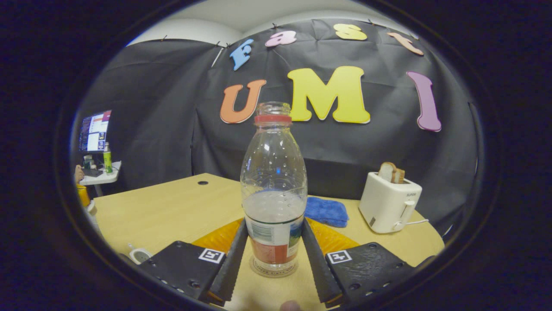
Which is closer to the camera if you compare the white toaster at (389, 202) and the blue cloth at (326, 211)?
The white toaster
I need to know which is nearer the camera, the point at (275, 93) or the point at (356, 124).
The point at (356, 124)
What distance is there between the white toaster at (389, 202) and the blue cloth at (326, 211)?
209 millimetres
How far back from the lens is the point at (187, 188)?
553 millimetres
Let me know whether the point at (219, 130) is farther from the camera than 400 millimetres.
Yes
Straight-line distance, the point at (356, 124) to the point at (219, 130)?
728 millimetres
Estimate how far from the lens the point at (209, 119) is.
822 millimetres
